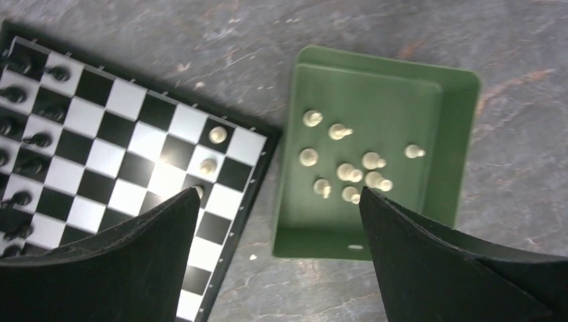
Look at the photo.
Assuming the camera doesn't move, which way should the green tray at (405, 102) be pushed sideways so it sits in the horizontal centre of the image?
left

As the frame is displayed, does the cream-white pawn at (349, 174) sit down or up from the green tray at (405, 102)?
down

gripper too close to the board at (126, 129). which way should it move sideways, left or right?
right

